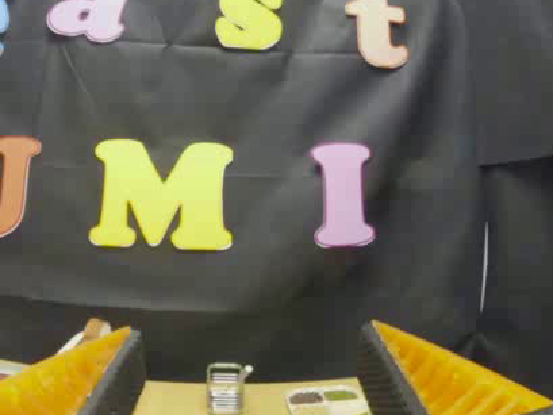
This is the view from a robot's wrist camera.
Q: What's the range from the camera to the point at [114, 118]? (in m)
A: Around 1.057 m.
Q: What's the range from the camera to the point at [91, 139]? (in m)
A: Around 1.041 m.
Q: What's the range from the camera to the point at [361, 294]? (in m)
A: Around 1.085 m.
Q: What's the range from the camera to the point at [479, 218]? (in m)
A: Around 1.143 m.
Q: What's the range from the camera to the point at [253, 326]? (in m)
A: Around 1.038 m.
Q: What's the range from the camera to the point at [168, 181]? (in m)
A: Around 1.055 m.
